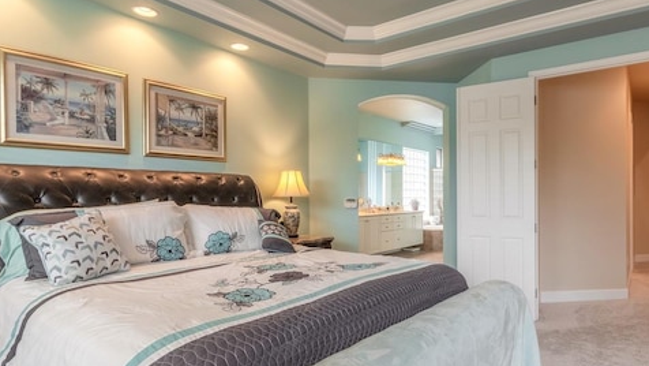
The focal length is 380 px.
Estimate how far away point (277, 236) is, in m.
2.867
